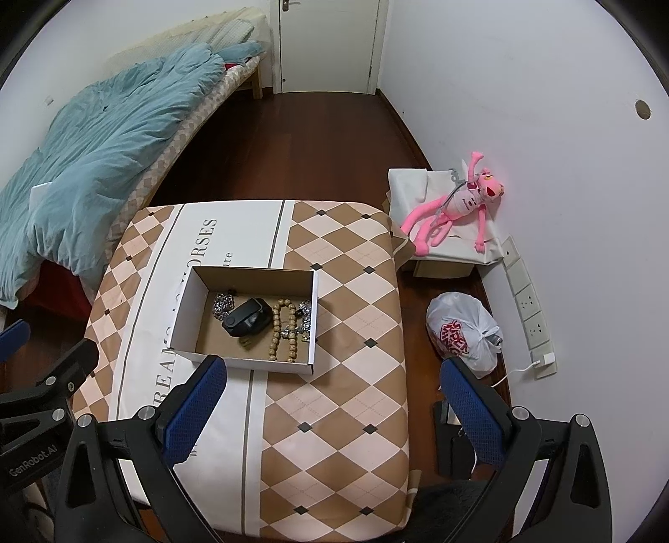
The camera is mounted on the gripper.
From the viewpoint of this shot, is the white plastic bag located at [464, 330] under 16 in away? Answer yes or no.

no

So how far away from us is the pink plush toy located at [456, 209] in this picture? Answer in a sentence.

I'd say 30.4 in.

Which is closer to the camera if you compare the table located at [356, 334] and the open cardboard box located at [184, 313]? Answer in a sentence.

It's the open cardboard box.

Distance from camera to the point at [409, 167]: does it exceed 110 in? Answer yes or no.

no

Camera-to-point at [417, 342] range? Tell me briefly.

Roughly 31.6 in from the viewpoint.

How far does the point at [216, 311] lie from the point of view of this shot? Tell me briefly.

Approximately 13.9 in.

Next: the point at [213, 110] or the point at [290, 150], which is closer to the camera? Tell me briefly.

The point at [213, 110], it seems.

